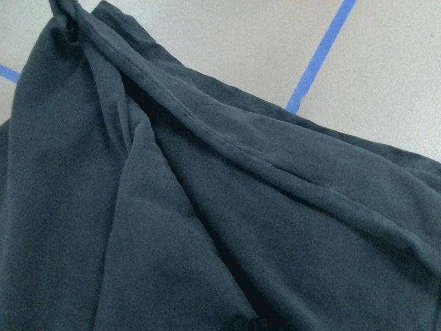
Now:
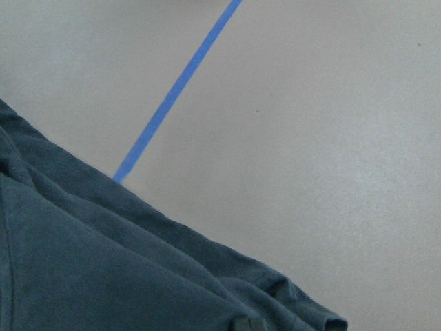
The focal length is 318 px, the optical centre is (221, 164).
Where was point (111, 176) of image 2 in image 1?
[289, 95]
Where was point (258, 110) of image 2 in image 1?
[431, 35]
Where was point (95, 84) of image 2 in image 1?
[255, 15]
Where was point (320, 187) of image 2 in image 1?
out of view
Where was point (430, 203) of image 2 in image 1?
out of view
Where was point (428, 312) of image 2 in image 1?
out of view
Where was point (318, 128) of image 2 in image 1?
out of view
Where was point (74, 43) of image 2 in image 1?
out of view
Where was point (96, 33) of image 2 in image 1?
out of view
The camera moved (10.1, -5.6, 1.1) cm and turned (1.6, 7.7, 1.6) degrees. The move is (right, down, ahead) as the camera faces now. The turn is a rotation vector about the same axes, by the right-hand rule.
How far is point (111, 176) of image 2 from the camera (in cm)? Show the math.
Match in image 1: (289, 95)
Lens distortion: small
Corrected for the turn = (289, 95) rotated by (-1.6, -7.7, -1.6) degrees = (243, 104)
Shift in x = 243 - 111 = 132 px
Pixels from centre = 243 - 221 = 22 px
Depth = (focal length * move right - pixels from centre * move ahead) / shift = (318 * 10.1 - 22 * 1.1) / 132 = (3211.8 - 24.2) / 132 = 3187.6 / 132 = 24.1 cm
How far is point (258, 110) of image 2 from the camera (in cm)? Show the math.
Match in image 1: (431, 35)
Lens distortion: small
Corrected for the turn = (431, 35) rotated by (-1.6, -7.7, -1.6) degrees = (369, 49)
Shift in x = 369 - 258 = 111 px
Pixels from centre = 369 - 221 = 148 px
Depth = (focal length * move right - pixels from centre * move ahead) / shift = (318 * 10.1 - 148 * 1.1) / 111 = (3211.8 - 162.8) / 111 = 3049 / 111 = 27.5 cm
